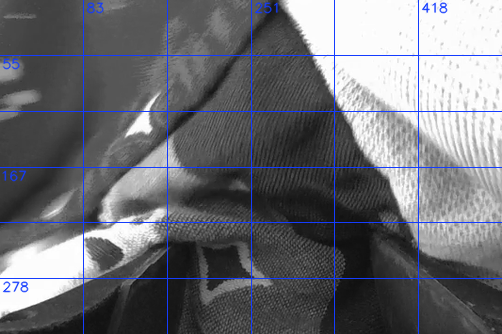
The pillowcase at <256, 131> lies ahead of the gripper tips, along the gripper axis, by 0.5 cm.
